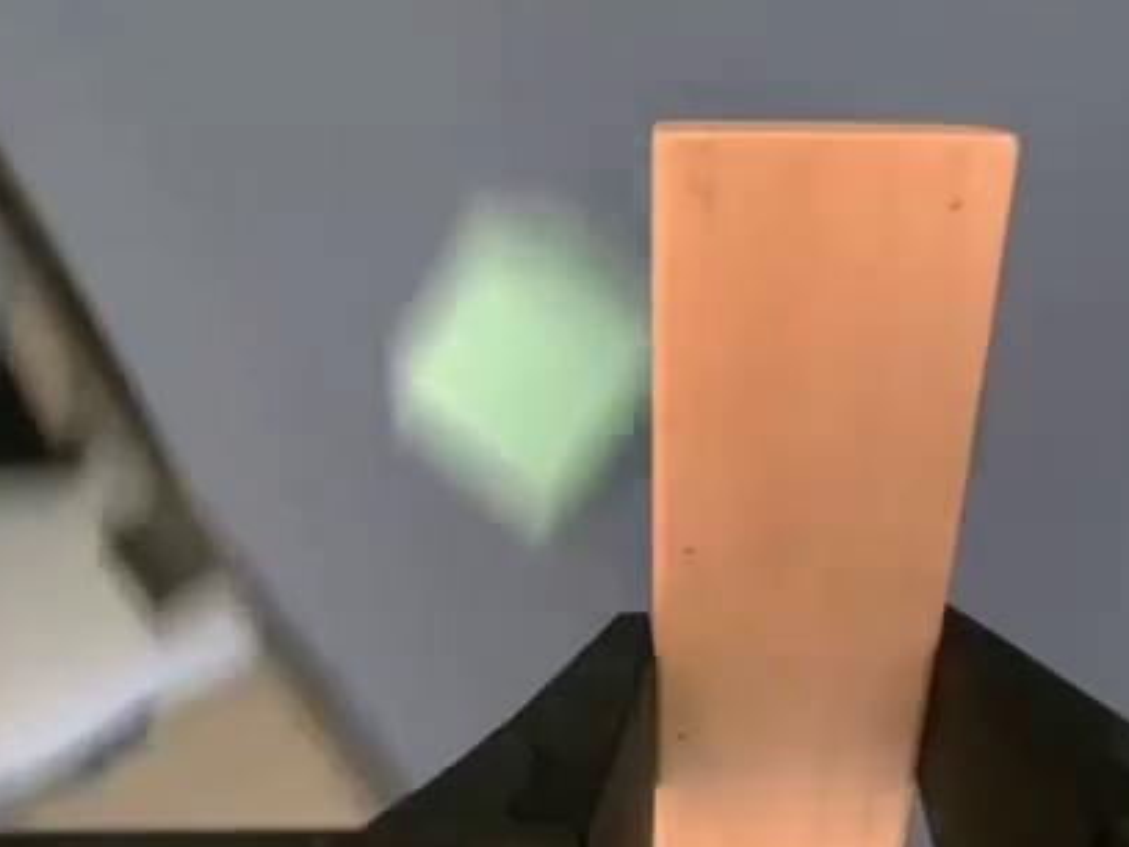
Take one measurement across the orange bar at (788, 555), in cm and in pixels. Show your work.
True span ≈ 2.9 cm
Opposite edges: (650, 555), (952, 557)
Span in the image = √((952 - 650)² + (557 - 555)²) = 302 px
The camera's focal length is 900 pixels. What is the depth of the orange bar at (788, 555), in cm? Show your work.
Depth = focal length · true span / span in the image = 900 · 2.9 / 302 = 8.6 cm
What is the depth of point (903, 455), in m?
0.082
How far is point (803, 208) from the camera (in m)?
0.075
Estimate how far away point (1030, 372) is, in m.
0.138
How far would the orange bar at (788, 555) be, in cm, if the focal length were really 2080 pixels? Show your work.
Depth = focal length · true span / span in the image = 2080 · 2.9 / 302 = 20.0 cm
